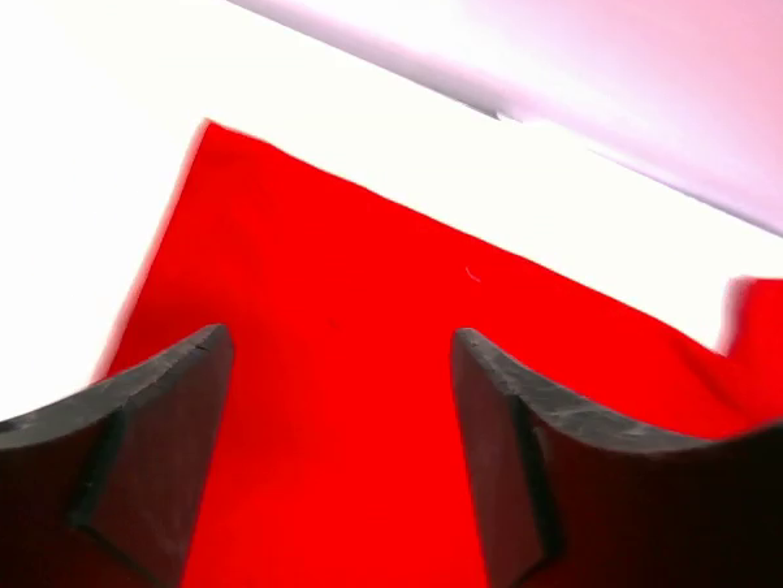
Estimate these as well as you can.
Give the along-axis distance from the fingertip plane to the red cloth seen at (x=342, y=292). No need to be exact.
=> I'd say 11 cm.
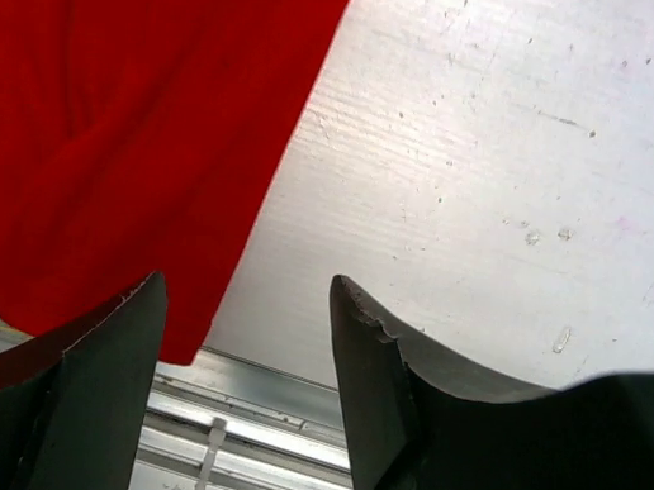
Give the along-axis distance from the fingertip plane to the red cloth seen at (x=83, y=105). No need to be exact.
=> I'd say 10 cm.
